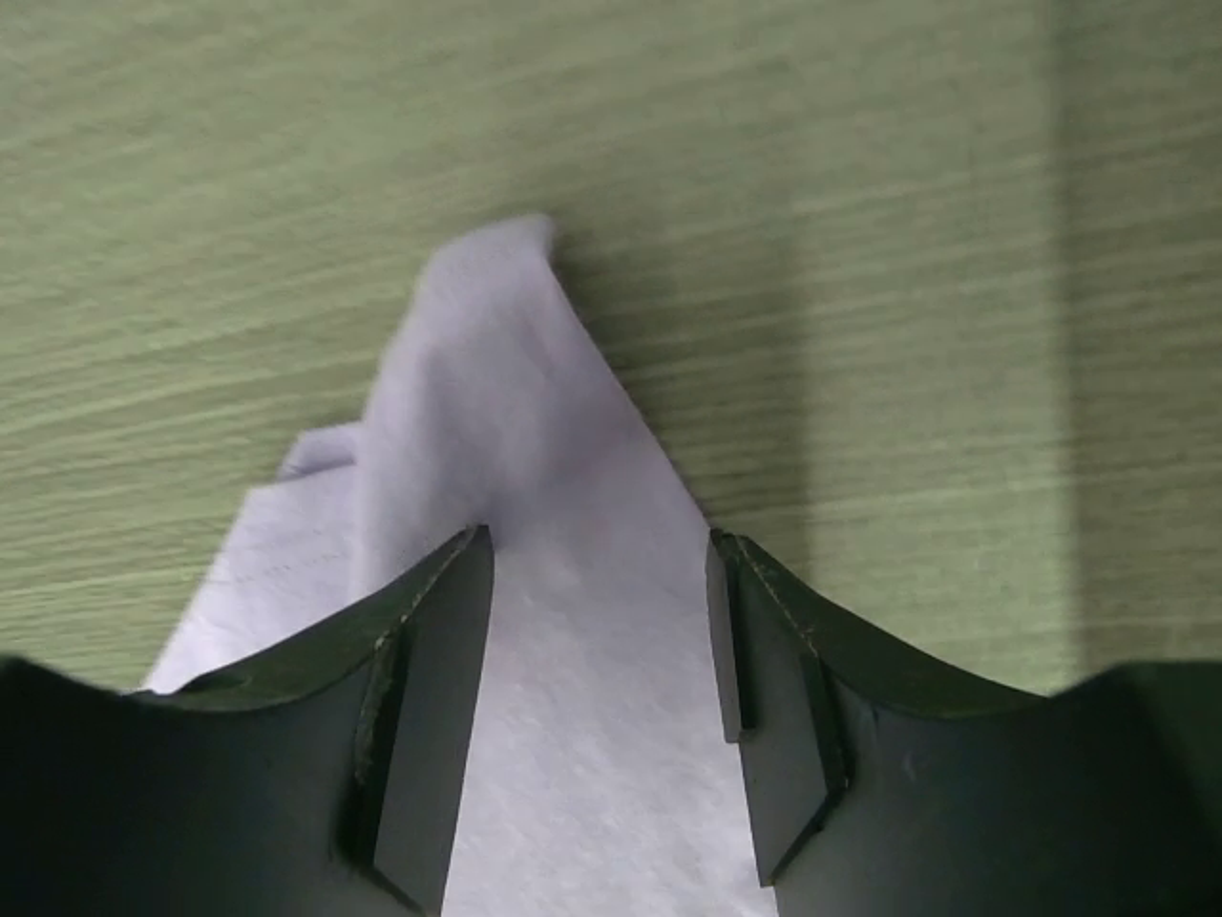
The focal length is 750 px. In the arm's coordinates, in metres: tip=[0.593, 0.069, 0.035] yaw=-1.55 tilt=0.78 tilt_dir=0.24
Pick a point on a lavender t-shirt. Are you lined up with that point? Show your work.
Lavender t-shirt: at (552, 631)
Going straight down, the gripper lands at: (605, 542)
Gap right in the picture ≈ -0.011 m
Gap up in the picture ≈ -0.021 m
Picture right, in the arm's axes = (cos(yaw), sin(yaw)) = (cos(-1.55), sin(-1.55)) = (0.021, -1.000)
Picture up, in the arm's axes = (-sin(yaw), cos(yaw)) = (1.000, 0.021)
Move = gap right × picture right + gap up × picture up = -0.011 × (0.021, -1.000) + (-0.021) × (1.000, 0.021) = (-0.021, 0.011) m
Target = tip + move = (0.593, 0.069) + (-0.021, 0.011) = (0.572, 0.080) m
Distance to move = √((-0.021)² + 0.011²) = 0.024 m
Lined up (within 0.02 m)? 0.024 ≥ 0.02, so no
